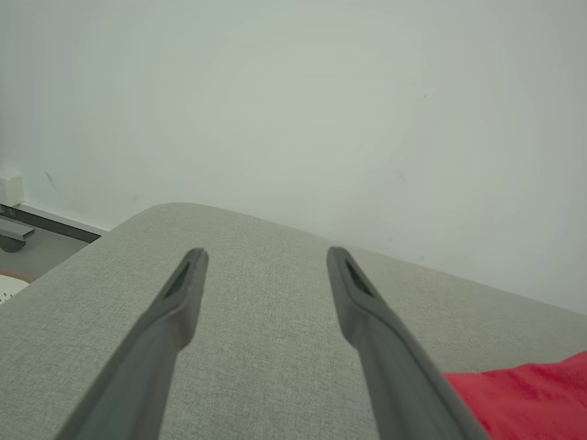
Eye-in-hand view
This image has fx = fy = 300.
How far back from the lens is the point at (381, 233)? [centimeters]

64.0 cm.

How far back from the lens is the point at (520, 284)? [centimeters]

66.7 cm.

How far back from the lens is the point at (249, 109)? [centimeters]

56.4 cm.

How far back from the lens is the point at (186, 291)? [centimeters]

7.8 cm.

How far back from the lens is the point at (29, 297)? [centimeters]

23.5 cm.

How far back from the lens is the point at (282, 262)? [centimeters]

35.0 cm.

